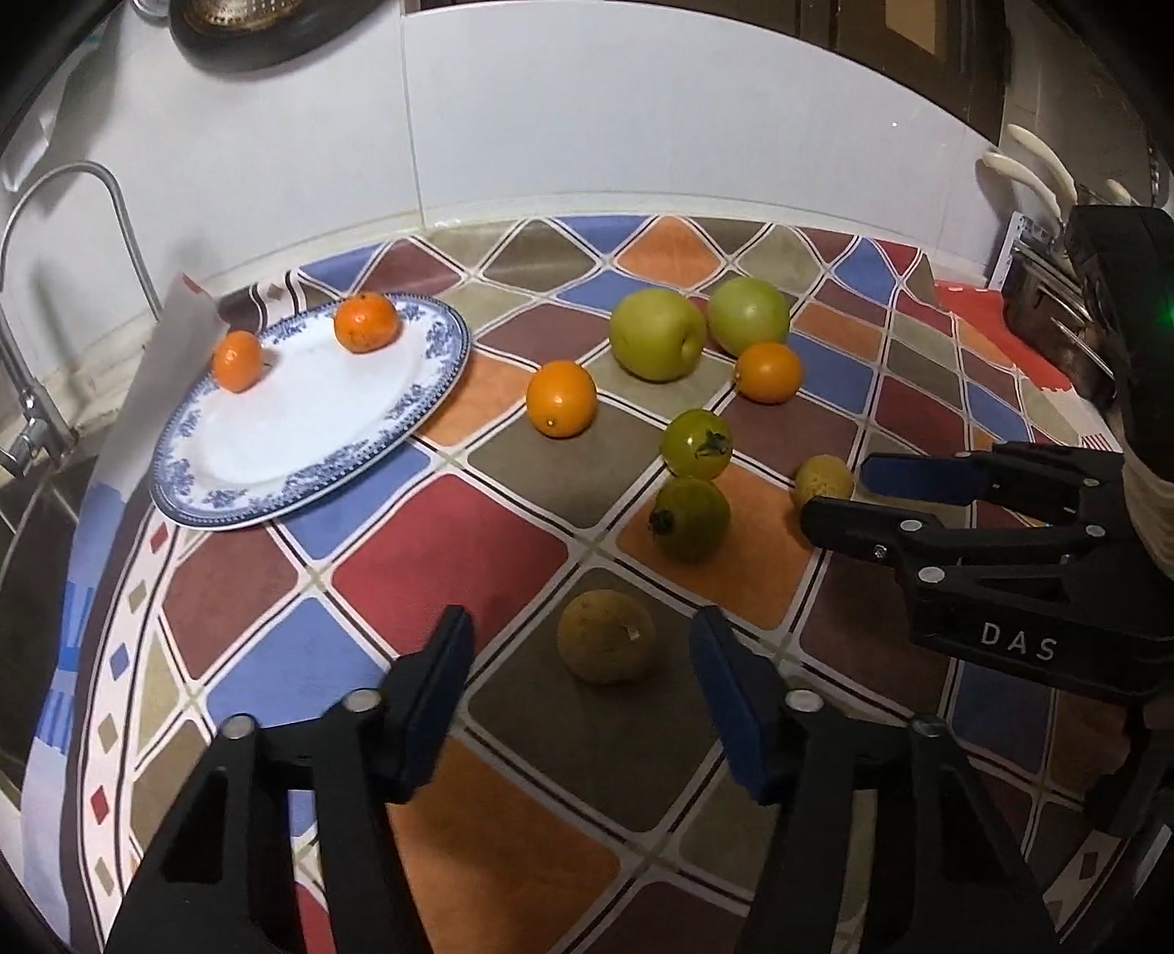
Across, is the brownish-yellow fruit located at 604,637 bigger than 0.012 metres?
Yes.

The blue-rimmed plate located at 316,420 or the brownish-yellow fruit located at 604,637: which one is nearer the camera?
The brownish-yellow fruit.

